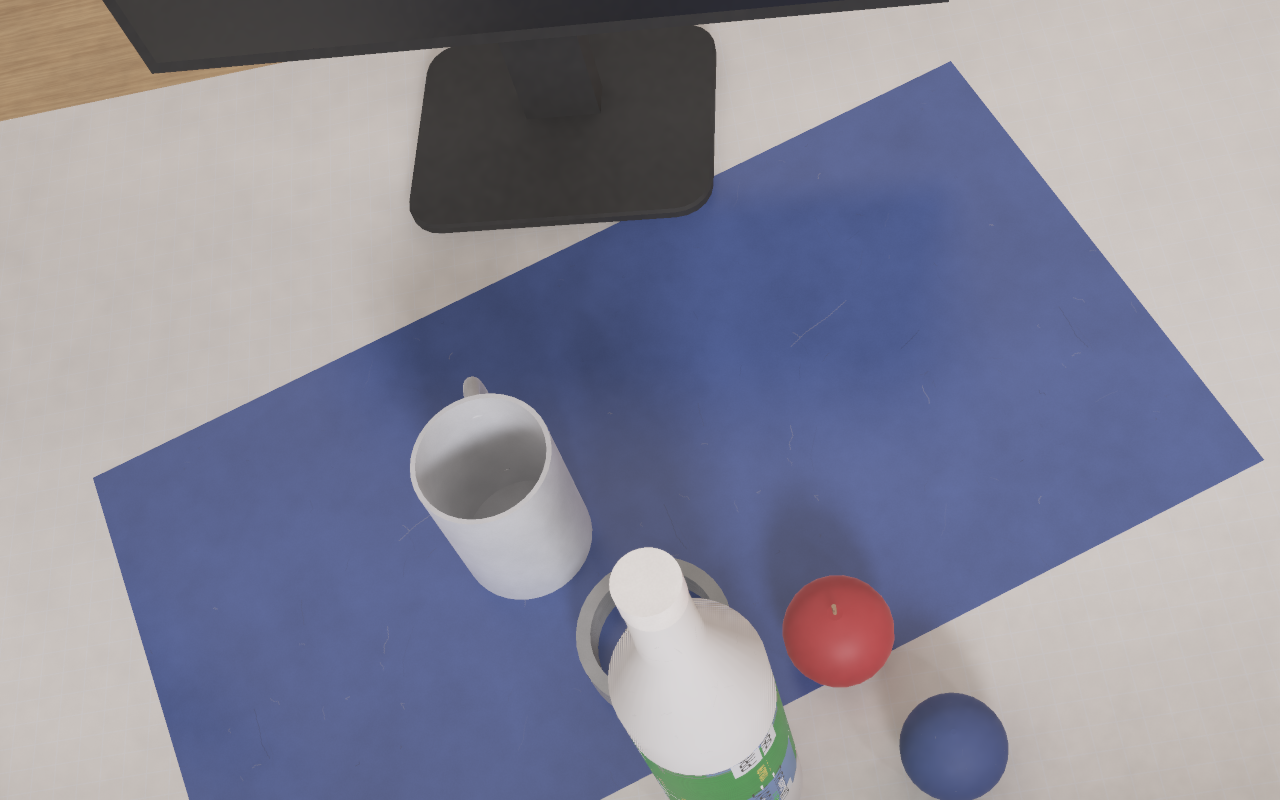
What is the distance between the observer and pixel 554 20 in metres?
1.027

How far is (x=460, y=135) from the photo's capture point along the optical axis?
1139mm

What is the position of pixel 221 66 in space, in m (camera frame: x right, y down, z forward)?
(-0.291, -0.232, 1.083)

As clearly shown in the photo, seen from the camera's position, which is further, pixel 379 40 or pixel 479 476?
pixel 379 40

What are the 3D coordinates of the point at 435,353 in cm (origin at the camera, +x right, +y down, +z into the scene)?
(-14.0, -3.2, 106.3)

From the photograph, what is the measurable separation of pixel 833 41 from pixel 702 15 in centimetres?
15.3

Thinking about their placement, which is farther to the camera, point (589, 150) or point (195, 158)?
point (195, 158)

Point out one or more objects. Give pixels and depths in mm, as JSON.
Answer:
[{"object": "mug", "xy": [490, 478], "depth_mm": 983}, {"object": "bottle", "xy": [697, 689], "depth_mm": 684}]

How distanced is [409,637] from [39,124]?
0.563 meters

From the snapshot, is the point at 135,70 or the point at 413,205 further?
the point at 135,70

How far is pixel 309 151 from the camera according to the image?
117.1cm

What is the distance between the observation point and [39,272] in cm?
116.0

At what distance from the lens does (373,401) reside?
3.455 ft

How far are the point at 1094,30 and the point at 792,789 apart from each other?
585mm

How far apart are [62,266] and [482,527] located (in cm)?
48.0

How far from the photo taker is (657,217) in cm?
108.1

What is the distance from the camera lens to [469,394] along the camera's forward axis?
92.4 centimetres

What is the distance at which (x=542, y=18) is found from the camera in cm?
102.6
